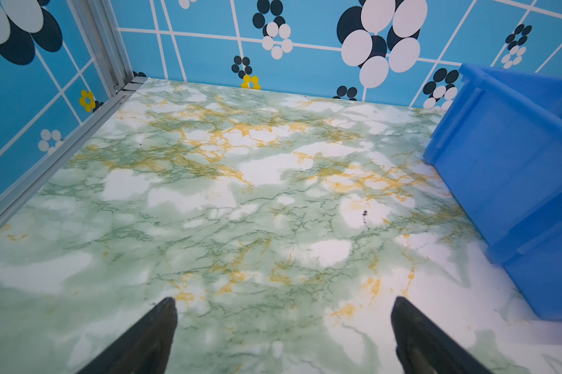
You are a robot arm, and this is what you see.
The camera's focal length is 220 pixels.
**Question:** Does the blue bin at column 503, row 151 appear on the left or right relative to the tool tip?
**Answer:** right

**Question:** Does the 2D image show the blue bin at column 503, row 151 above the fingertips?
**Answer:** yes

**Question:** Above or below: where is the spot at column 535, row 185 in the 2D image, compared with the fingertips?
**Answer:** above

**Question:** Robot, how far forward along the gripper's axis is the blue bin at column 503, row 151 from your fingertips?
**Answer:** 14 cm

